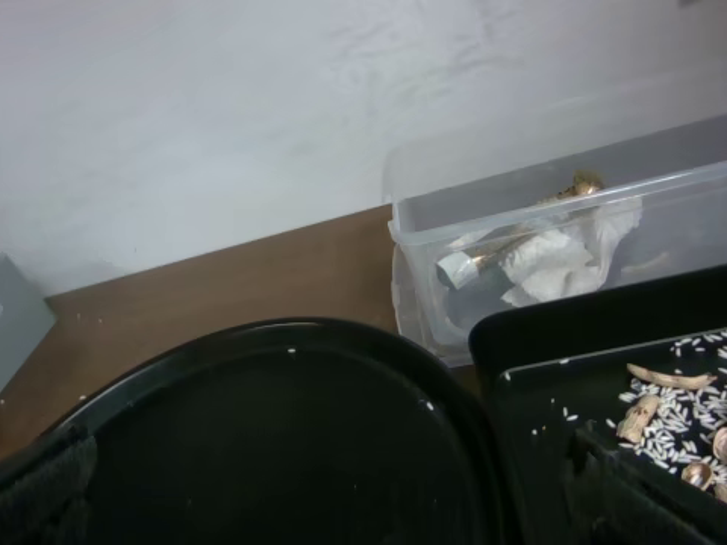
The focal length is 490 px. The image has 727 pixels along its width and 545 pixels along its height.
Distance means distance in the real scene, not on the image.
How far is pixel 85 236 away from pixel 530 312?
58.3 cm

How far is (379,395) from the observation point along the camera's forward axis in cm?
33.8

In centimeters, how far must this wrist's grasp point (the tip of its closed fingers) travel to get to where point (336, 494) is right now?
20.8

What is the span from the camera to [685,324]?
0.31 m

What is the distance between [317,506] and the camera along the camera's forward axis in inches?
10.93

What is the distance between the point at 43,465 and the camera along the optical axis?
0.245ft

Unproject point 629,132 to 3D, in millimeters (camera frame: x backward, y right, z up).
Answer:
(-587, 305, 161)

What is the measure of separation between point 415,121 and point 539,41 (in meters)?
0.15

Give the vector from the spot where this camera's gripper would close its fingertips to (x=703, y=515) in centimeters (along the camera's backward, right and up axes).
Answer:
(3.0, 5.0, 0.4)

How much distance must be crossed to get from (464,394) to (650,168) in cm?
35.2

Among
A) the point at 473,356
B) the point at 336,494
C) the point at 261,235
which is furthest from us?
the point at 261,235

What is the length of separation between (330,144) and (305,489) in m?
0.41

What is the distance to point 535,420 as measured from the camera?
29.2cm

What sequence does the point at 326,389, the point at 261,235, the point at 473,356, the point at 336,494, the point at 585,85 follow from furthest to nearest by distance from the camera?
1. the point at 261,235
2. the point at 585,85
3. the point at 326,389
4. the point at 473,356
5. the point at 336,494

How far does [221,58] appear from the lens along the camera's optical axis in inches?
20.98

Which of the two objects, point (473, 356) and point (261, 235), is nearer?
point (473, 356)

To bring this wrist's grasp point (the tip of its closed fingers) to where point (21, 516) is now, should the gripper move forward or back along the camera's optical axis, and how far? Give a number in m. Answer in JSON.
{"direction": "back", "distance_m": 0.024}

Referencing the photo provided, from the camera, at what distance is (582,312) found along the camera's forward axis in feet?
1.02

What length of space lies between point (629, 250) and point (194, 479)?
311mm

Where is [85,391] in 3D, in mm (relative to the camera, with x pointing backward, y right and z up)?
(-450, -266, -114)

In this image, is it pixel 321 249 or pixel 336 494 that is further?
pixel 321 249

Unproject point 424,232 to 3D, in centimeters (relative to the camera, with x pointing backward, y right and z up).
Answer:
(-29.9, 3.6, 2.4)

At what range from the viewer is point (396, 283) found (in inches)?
17.68

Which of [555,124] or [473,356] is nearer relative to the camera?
[473,356]

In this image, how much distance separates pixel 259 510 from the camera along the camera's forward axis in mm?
284

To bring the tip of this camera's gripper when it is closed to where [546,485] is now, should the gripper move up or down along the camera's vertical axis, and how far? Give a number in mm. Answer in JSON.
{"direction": "down", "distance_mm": 74}

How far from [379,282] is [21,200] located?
492 millimetres
